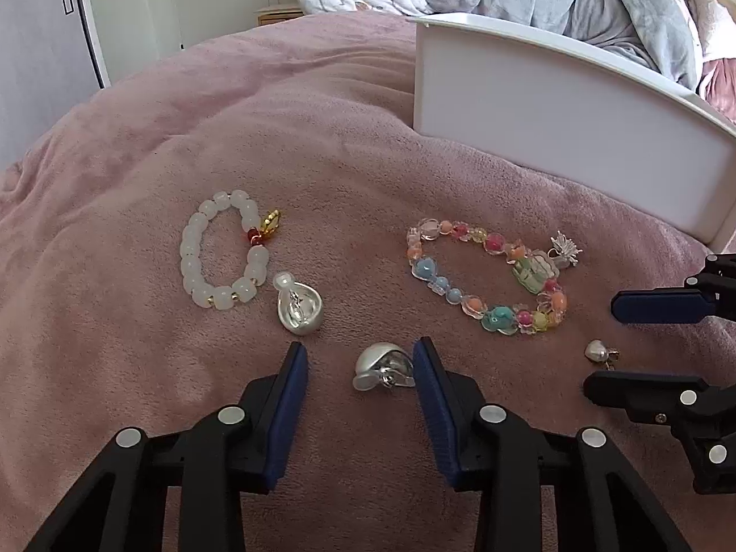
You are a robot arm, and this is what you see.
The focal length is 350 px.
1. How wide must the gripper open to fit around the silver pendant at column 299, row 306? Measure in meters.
0.019 m
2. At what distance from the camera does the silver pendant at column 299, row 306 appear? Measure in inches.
5.5 in
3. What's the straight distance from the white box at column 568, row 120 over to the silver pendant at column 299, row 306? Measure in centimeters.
21.0 cm
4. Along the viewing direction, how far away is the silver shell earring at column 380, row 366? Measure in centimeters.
12.3 cm
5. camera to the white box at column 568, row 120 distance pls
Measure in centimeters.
19.2 cm
